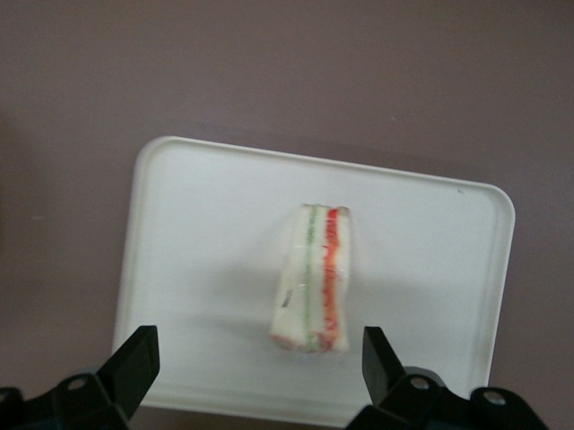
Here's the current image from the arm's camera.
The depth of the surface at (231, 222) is 34.6 centimeters.
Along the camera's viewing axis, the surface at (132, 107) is 34.1 centimeters out.
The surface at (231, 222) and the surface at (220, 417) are 20.0 centimeters apart.
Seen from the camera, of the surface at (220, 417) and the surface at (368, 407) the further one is the surface at (220, 417).
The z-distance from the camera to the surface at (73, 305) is 34.5 centimeters.
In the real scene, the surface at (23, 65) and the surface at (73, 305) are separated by 24.0 centimeters, point to point.
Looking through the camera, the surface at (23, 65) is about 33.6 centimeters away.
